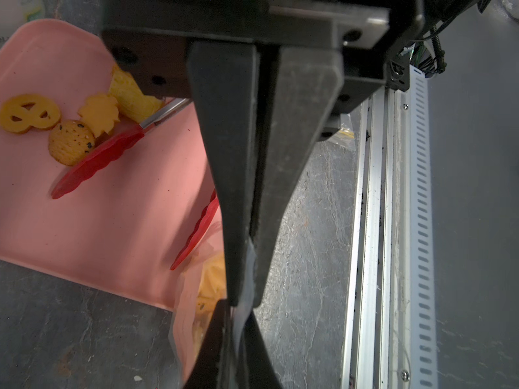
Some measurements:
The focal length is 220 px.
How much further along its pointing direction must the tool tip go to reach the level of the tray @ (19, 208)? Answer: 10.1 cm
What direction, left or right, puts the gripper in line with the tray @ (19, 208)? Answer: left
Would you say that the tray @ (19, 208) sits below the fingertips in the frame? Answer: no
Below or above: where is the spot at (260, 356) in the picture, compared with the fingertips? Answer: below
